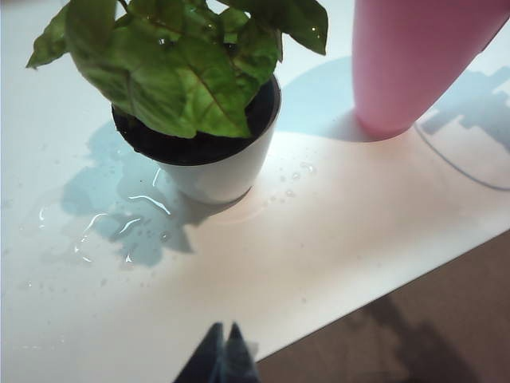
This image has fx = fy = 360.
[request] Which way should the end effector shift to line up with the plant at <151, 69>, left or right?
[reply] Looks like left.
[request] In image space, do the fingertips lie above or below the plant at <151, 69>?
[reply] In the frame, the fingertips are below the plant at <151, 69>.
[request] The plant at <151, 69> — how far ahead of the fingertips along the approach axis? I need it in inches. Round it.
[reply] The plant at <151, 69> is 4 inches ahead.
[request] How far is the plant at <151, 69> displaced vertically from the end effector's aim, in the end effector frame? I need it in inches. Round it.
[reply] It's 2 inches up.
